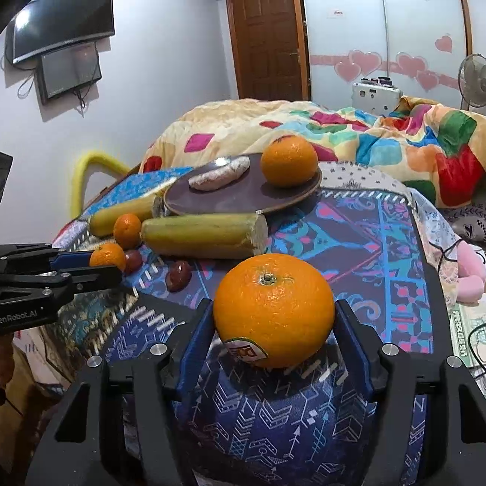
How wide does the hand have to open to take the orange @ (273, 307)? [inches] No need to be exact.
=> Roughly 2 inches
Estimate the camera's range to the bulky multicoloured blanket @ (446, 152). [inches] No need to be exact.
=> Roughly 18 inches
Can you tell how far the dark red round fruit @ (134, 262) is from the camera? [inches] No need to be exact.
=> Roughly 7 inches
